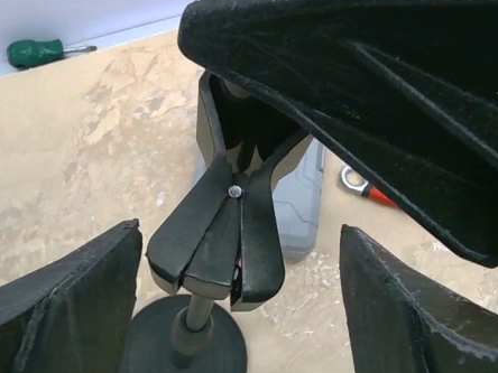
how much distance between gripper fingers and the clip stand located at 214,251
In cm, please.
1.3 centimetres
